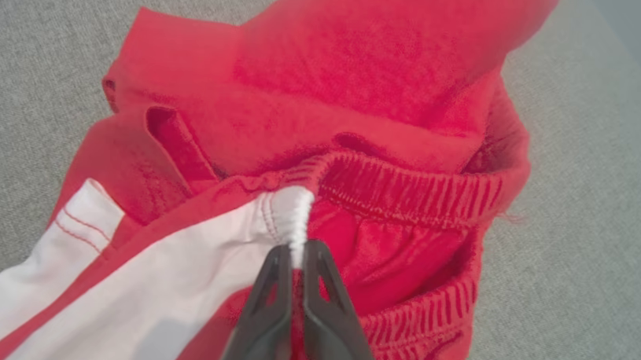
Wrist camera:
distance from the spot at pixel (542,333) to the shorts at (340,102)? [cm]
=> 14.2
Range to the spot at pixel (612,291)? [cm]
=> 20.0
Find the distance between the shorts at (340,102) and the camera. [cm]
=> 12.0
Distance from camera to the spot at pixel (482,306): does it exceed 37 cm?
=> No.
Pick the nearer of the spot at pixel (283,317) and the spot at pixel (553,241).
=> spot at pixel (283,317)
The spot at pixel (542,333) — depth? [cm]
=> 17.7
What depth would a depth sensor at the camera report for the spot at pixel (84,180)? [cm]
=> 11.6
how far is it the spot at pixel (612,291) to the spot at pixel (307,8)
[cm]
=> 20.2
